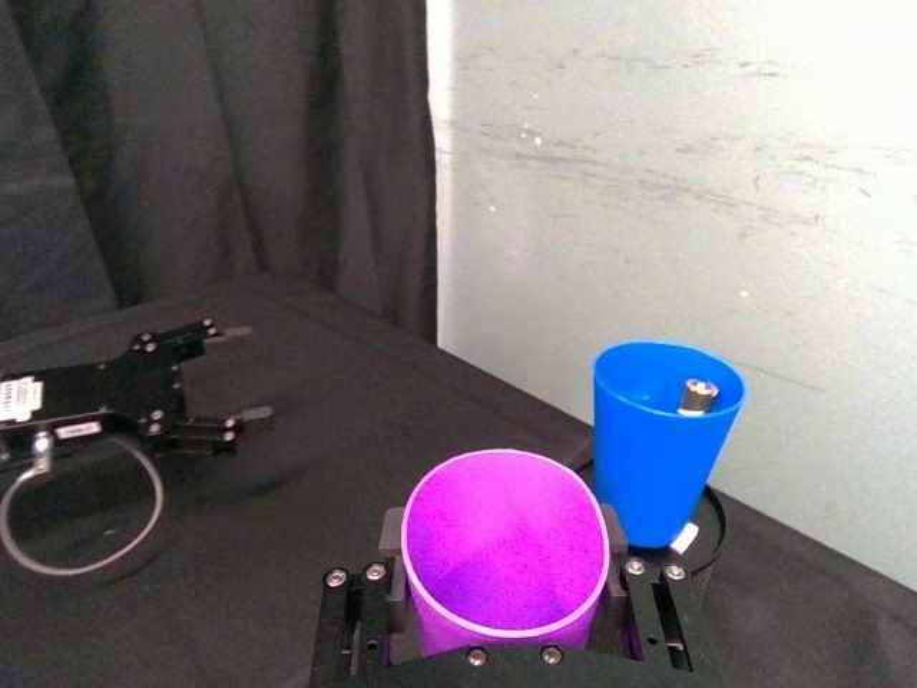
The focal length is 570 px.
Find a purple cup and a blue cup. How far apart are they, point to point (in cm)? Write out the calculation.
Purple cup: at (505, 536), depth ≈ 17.2 cm
Blue cup: at (656, 452), depth ≈ 22.8 cm
Gap in the image plane ≈ 6.8 cm
Depth gap = 22.8 − 17.2 = 5.6 cm
Straight-line distance = √(gap in the image plane² + depth gap²) = √(6.8² + 5.6²) = 8.8 cm
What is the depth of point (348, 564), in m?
0.38
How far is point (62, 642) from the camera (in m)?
0.33
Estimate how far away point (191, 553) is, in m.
0.39
